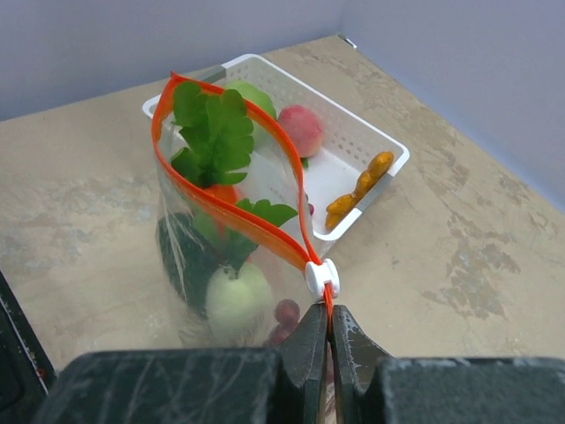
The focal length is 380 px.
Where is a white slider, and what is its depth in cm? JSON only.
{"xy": [320, 273], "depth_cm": 13.9}
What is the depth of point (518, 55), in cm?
62.6
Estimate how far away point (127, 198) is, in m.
0.48
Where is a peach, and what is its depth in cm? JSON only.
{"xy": [299, 121], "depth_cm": 54.0}
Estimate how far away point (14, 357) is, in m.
0.35
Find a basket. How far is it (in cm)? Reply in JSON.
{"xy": [356, 140], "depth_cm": 57.1}
